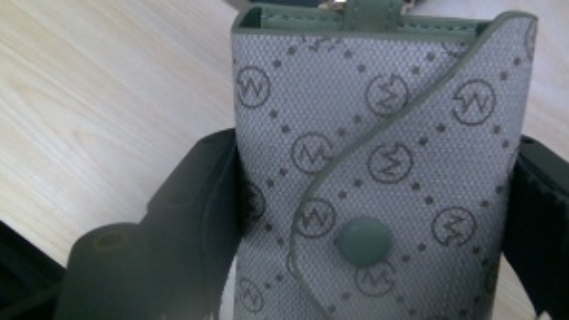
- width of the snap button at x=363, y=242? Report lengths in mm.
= 10
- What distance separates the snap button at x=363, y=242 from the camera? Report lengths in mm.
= 80
